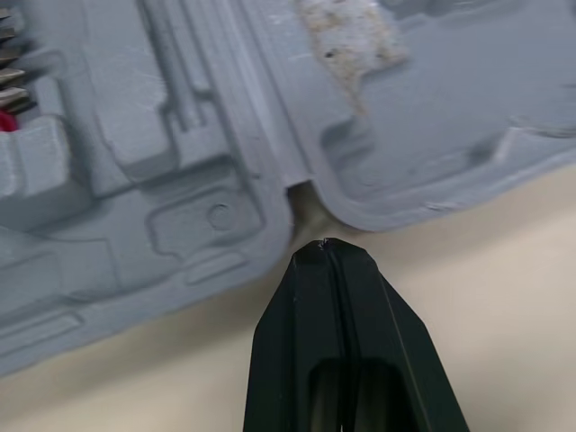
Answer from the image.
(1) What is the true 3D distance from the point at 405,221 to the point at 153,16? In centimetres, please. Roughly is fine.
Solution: Around 10 cm.
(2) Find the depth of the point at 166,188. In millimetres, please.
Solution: Around 100 mm.
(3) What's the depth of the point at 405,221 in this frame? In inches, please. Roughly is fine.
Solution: Around 3 in.
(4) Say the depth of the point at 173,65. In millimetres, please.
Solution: Around 108 mm.
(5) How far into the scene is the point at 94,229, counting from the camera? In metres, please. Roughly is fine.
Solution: Around 0.10 m.
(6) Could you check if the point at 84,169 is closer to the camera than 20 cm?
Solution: Yep.
